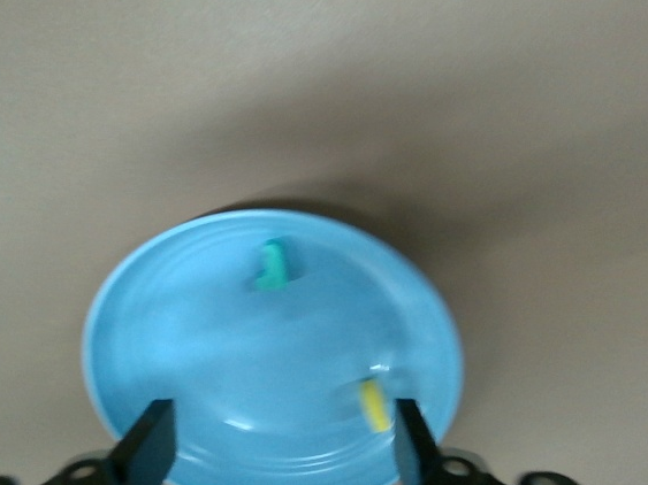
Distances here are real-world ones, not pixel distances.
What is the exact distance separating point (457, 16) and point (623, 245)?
142 mm

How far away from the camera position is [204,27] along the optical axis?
19.0cm

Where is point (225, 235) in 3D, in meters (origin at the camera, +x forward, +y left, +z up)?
(0.217, 0.048, 0.004)

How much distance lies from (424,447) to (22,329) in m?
0.238

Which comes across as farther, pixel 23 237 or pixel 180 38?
pixel 23 237

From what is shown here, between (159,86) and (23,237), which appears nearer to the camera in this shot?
(159,86)

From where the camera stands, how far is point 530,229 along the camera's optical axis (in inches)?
8.89

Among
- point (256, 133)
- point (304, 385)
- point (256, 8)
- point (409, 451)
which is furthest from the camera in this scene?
point (304, 385)

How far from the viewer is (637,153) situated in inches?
8.31

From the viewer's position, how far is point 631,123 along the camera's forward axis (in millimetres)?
206

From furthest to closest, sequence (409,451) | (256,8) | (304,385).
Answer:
(304,385), (256,8), (409,451)

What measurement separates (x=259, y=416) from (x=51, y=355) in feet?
0.420

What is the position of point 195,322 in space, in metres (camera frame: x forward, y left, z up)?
(0.240, 0.070, -0.044)

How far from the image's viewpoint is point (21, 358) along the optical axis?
0.257 meters

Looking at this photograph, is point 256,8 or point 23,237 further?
point 23,237

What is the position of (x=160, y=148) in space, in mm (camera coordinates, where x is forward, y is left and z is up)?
(210, 78, 45)

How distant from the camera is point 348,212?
22.2 cm

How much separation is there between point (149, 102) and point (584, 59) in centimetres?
19.4

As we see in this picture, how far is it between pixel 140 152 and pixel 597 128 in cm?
21.3

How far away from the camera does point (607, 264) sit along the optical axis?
0.234 m

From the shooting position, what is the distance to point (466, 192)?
218 millimetres

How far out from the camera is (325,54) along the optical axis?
0.194 meters
